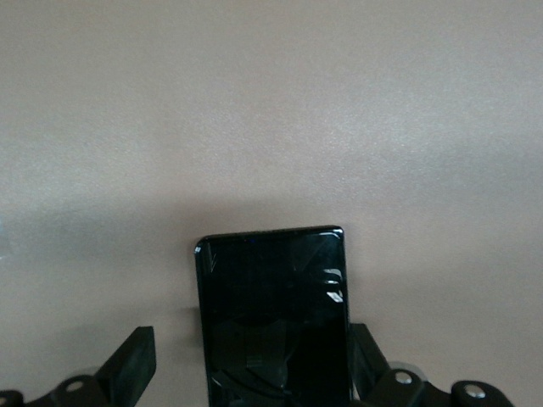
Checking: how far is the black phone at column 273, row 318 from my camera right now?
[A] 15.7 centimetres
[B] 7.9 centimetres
[A] 15.7 centimetres
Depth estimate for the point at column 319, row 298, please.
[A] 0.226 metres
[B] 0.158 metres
[B] 0.158 metres
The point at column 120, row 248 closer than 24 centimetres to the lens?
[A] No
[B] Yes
[B] Yes
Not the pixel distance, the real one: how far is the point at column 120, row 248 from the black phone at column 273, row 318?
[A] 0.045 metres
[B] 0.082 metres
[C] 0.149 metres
[B] 0.082 metres
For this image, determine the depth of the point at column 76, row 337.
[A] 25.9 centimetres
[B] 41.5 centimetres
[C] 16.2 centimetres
[C] 16.2 centimetres
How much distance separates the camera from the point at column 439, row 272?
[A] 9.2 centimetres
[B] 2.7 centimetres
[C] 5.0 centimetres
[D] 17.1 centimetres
[D] 17.1 centimetres
